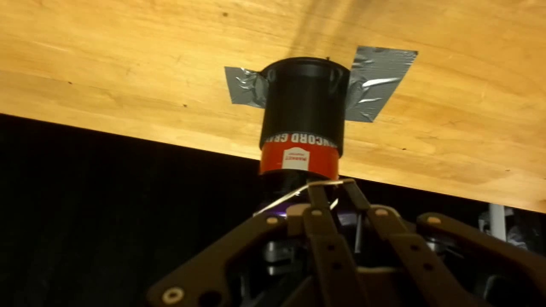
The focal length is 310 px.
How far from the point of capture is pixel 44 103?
1.400ft

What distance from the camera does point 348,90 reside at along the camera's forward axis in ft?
1.017

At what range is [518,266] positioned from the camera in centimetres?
9.5

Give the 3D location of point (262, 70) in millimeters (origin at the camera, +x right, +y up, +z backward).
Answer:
(-12, 81, -298)

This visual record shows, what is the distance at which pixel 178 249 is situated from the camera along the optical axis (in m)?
0.675

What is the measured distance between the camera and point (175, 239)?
0.683 m

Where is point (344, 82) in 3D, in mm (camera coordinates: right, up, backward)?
(64, 67, -290)

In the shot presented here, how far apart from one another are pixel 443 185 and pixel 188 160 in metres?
0.543

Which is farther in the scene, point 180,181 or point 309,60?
point 180,181

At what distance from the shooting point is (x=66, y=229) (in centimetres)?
66.0

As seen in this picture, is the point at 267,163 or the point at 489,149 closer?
the point at 267,163

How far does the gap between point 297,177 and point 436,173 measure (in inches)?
13.22

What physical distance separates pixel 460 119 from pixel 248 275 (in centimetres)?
32.5

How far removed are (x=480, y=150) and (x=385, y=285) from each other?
1.291 feet

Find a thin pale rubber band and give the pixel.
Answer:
(283, 198)

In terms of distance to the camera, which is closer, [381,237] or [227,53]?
[381,237]

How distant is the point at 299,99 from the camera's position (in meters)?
0.272

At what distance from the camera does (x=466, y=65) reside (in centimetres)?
25.8
